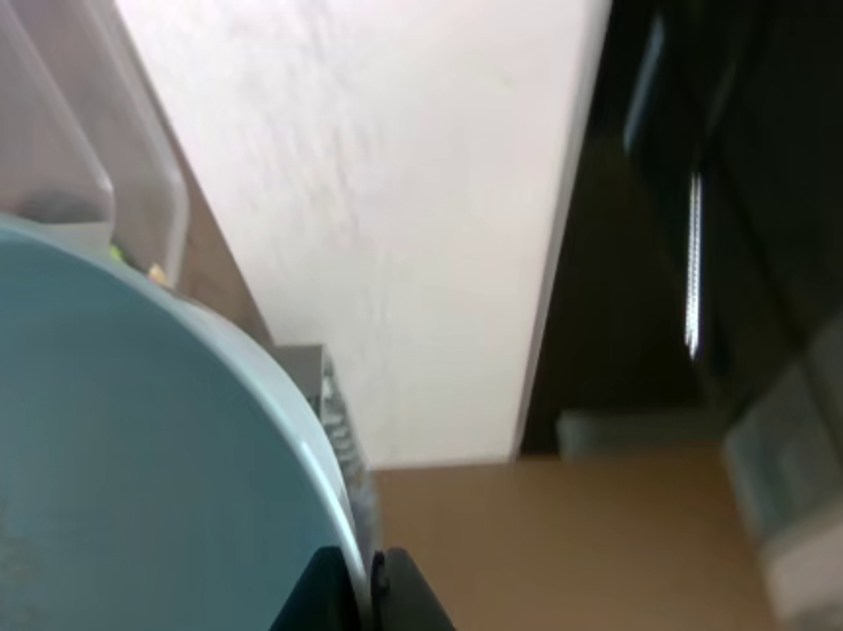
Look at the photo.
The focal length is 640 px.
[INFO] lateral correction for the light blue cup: 7.1 cm left.
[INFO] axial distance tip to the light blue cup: 4.0 cm.
